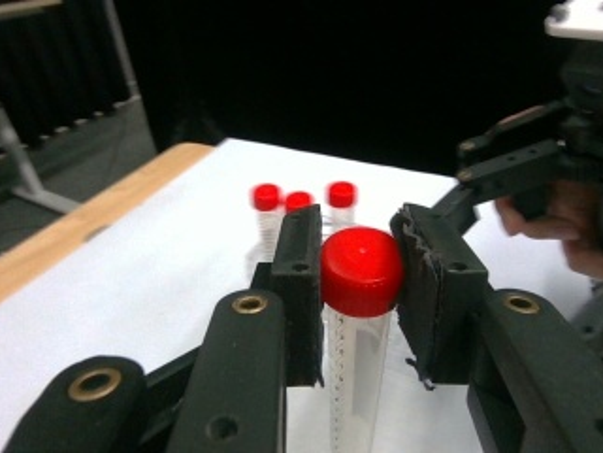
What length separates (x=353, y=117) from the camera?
3.644 feet

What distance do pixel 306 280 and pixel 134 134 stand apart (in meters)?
2.352

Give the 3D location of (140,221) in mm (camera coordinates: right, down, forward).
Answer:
(-188, -5, 487)

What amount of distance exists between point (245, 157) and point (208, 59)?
890mm

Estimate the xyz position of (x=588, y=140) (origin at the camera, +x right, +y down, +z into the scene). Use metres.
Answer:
(0.134, -0.040, 0.184)

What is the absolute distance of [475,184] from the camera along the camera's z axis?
0.204m

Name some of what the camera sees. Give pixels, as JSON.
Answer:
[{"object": "clear tube", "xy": [355, 376]}]

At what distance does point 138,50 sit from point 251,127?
43.1cm

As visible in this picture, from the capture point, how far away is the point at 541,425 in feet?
0.162

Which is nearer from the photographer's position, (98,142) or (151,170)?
(151,170)

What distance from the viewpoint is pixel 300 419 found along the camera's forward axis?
0.285 meters

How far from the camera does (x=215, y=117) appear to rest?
1.497 metres

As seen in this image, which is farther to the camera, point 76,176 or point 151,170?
point 76,176

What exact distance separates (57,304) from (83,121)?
225.2 centimetres

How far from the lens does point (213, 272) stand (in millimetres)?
412

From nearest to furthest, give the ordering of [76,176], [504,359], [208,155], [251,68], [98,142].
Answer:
[504,359]
[208,155]
[251,68]
[76,176]
[98,142]

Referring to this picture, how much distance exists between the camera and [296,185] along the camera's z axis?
53.4cm

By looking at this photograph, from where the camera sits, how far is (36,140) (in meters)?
2.115
